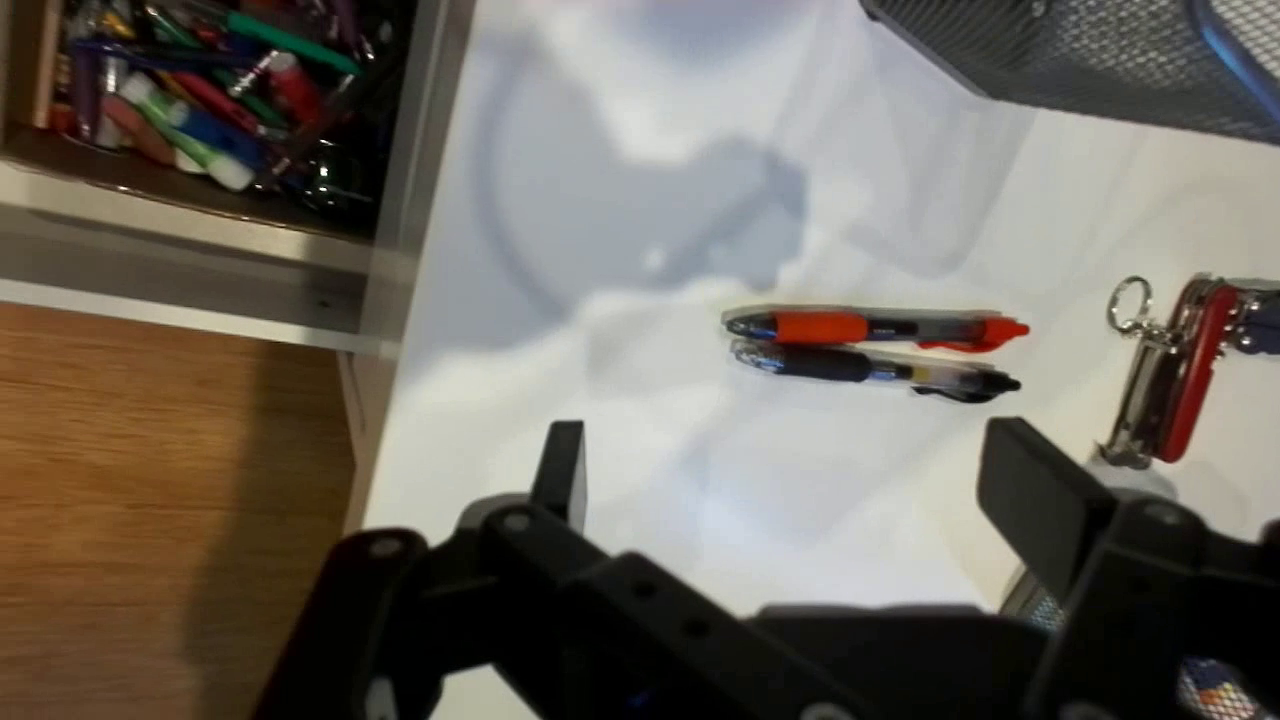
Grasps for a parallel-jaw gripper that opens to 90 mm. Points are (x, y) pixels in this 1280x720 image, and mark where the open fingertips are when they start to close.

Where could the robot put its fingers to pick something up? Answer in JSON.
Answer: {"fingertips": [[874, 403], [906, 285]]}

